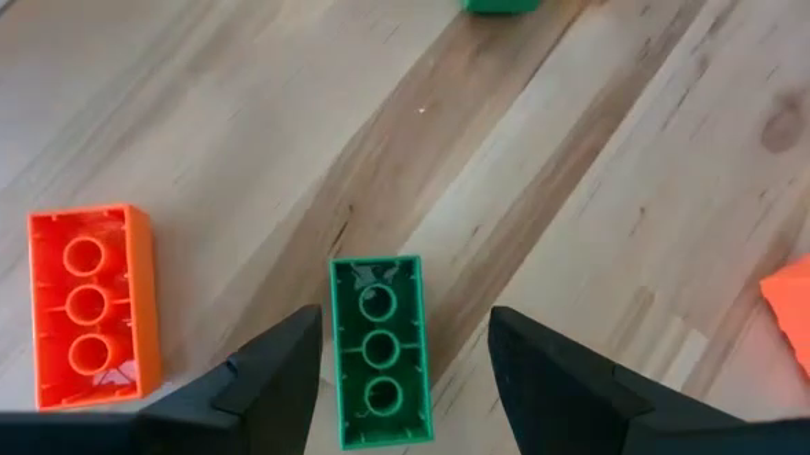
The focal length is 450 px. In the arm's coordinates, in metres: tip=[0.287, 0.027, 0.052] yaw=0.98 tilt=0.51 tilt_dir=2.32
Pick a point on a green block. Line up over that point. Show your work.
Green block: pixel (384, 392)
Going straight down, the gripper lands at: (385, 325)
Offset right in the picture ≈ 0.000 m
Offset up in the picture ≈ -0.023 m
Picture right, in the arm's axes = (cos(yaw), sin(yaw)) = (cos(0.98), sin(0.98)) = (0.557, 0.830)
Picture up, in the arm's axes = (-sin(yaw), cos(yaw)) = (-0.830, 0.557)
Move = offset right · picture right + offset up · picture up = 0.000 · (0.557, 0.830) + (-0.023) · (-0.830, 0.557) = (0.019, -0.013) m
Goal = tip + move = (0.287, 0.027) + (0.019, -0.013) = (0.306, 0.014) m
Distance to move = √(0.019² + (-0.013)²) = 0.023 m
Already lined up (within 0.02 m)? 0.023 ≥ 0.02, so no
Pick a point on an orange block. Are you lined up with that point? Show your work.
Orange block: pixel (90, 242)
Going straight down, the gripper lands at: (385, 325)
Offset right in the picture ≈ -0.100 m
Offset up in the picture ≈ 0.028 m
Picture right, in the arm's axes = (cos(yaw), sin(yaw)) = (cos(0.98), sin(0.98)) = (0.557, 0.830)
Picture up, in the arm's axes = (-sin(yaw), cos(yaw)) = (-0.830, 0.557)
Move = offset right · picture right + offset up · picture up = -0.100 · (0.557, 0.830) + 0.028 · (-0.830, 0.557) = (-0.079, -0.067) m
Goal = tip + move = (0.287, 0.027) + (-0.079, -0.067) = (0.208, -0.040) m
Distance to move = √((-0.079)² + (-0.067)²) = 0.104 m
Lined up (within 0.02 m)? 0.104 ≥ 0.02, so no
